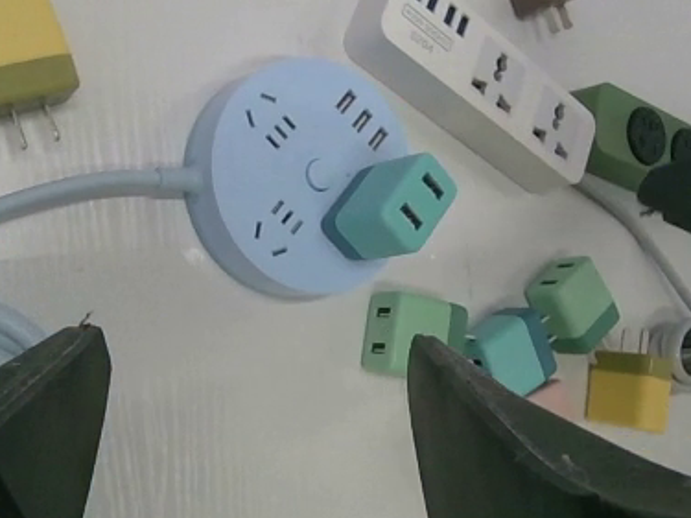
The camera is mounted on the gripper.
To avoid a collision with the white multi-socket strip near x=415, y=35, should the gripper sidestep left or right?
Left.
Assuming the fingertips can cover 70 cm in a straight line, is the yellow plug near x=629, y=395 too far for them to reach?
Nope.
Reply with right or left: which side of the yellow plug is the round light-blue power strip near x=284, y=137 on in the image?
Left.
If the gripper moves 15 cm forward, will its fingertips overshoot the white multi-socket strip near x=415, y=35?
Nope.
